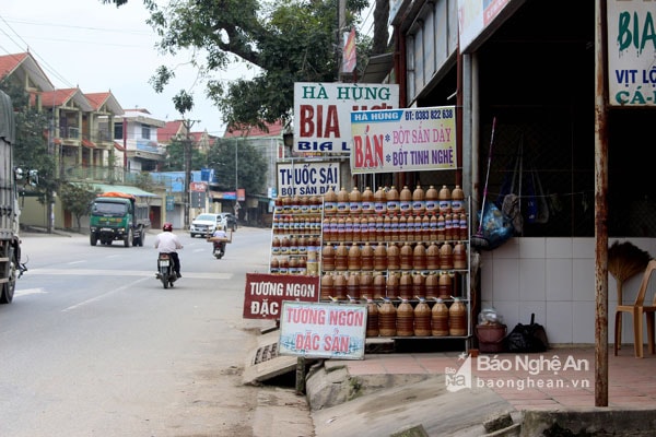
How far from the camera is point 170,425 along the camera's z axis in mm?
7398

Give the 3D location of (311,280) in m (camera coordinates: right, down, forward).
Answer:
(-0.20, 0.71, 9.89)

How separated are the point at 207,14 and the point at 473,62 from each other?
16624 millimetres

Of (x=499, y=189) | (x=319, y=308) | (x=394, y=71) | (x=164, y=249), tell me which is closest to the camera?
(x=319, y=308)

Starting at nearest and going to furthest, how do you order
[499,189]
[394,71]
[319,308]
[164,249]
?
[319,308] < [499,189] < [394,71] < [164,249]

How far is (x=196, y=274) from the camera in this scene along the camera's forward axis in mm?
27062

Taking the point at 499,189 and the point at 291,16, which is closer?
the point at 499,189

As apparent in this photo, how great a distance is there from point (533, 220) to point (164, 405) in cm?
529

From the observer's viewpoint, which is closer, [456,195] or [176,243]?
[456,195]

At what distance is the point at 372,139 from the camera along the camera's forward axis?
409 inches

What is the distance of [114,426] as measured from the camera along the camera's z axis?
7238mm

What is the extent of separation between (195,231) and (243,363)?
5514 centimetres

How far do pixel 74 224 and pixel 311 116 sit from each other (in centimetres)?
5905

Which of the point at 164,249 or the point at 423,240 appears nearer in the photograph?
the point at 423,240

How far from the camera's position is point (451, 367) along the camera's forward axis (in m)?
8.34

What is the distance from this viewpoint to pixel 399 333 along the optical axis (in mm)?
9367

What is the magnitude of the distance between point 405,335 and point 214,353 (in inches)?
141

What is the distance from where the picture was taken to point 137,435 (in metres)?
6.98

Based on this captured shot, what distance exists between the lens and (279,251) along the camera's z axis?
42.6 ft

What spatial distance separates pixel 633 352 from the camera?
907 centimetres

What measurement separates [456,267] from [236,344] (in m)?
4.71

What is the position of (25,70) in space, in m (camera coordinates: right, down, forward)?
(-21.92, -10.74, 62.09)

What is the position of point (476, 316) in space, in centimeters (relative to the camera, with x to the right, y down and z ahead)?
(164, 108, 948)
